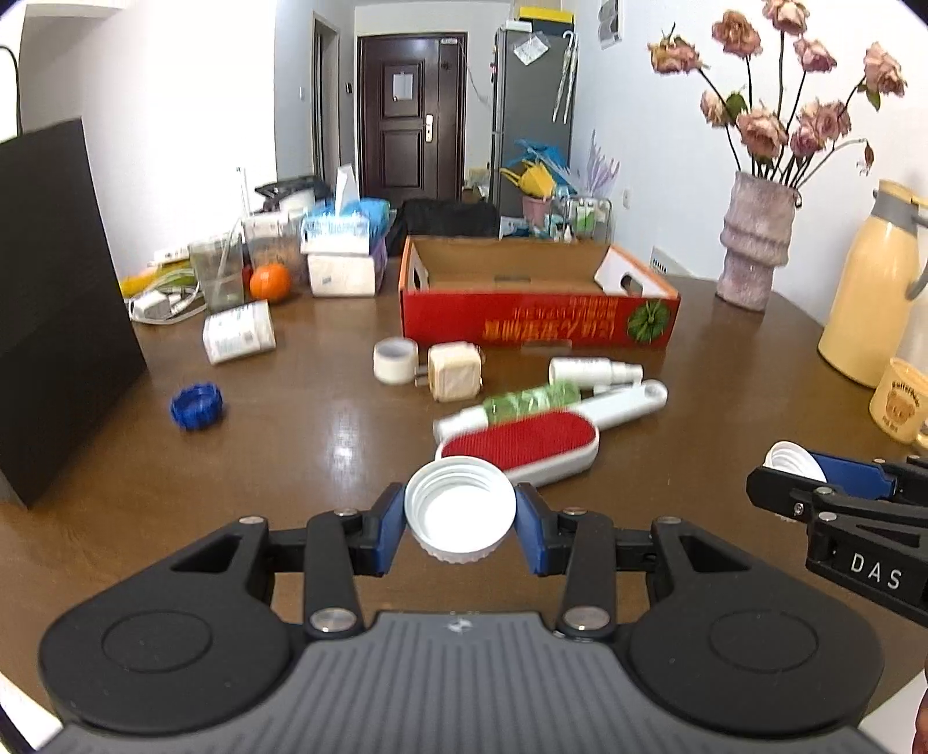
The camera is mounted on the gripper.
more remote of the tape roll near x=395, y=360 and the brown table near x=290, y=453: the tape roll
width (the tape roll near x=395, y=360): 4.4 centimeters
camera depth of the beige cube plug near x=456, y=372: 38.6 centimeters
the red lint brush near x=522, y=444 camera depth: 31.0 centimeters
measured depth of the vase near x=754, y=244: 58.2 centimeters
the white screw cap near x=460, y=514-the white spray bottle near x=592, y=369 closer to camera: the white screw cap
